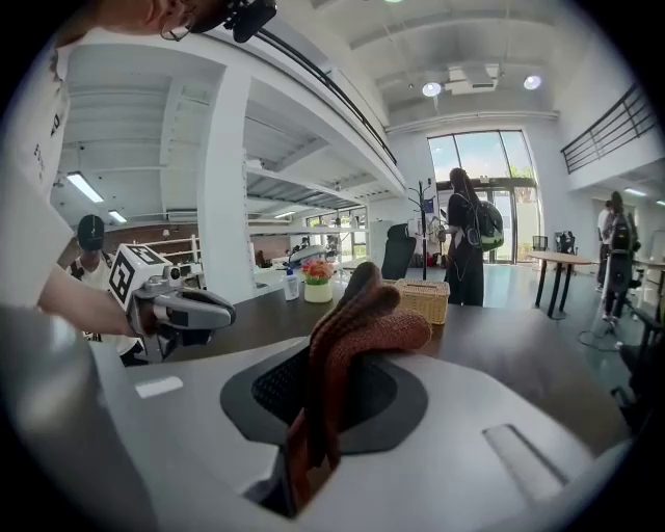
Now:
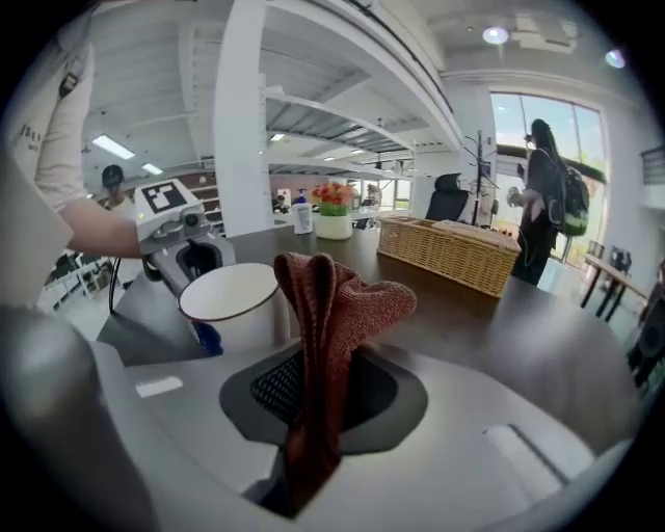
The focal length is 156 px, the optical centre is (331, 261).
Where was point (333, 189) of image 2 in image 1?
[317, 265]
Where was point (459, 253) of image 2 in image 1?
[411, 303]
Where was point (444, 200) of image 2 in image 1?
[396, 246]
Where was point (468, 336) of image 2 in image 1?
[422, 350]
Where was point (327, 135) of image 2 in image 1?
[293, 199]
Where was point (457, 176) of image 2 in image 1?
[405, 226]
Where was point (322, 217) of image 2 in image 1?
[309, 286]
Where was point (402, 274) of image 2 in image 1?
hidden
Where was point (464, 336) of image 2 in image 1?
[421, 351]
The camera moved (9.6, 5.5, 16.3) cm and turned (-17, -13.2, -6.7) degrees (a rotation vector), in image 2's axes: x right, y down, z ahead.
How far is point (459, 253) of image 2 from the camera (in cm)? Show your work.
In image 1: (411, 303)
Lens distortion: too large to triangulate
Estimated depth ≈ 26.0 cm
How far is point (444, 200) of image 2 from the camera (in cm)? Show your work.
In image 1: (396, 246)
Lens distortion: too large to triangulate
Estimated depth ≈ 117.7 cm
